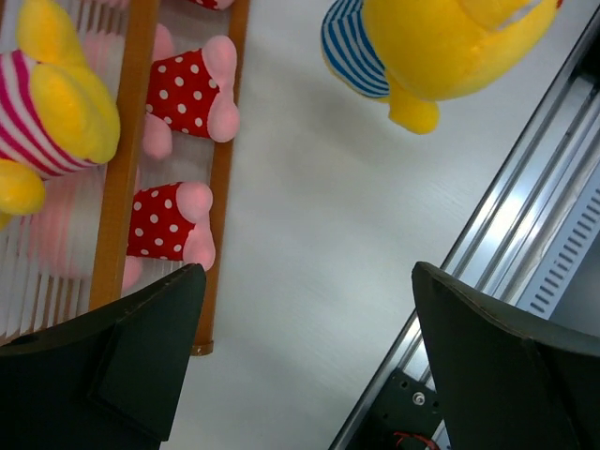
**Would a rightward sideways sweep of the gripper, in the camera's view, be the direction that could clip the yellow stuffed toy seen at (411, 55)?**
Yes.

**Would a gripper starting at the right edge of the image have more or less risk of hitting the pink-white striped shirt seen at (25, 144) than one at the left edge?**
Less.

